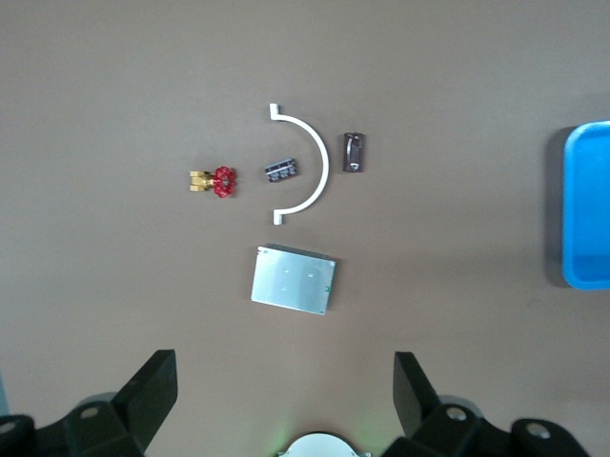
How far does the capacitor located at x=282, y=170 lie from the point of view of this shot in cm? Round it. Answer: Roughly 61 cm.
At what distance from the camera does the point at x=13, y=236 appear in cm? Round it. Answer: Roughly 70 cm.
What's the range from the camera to the point at x=496, y=372 in cm? Round it. Answer: Roughly 66 cm.
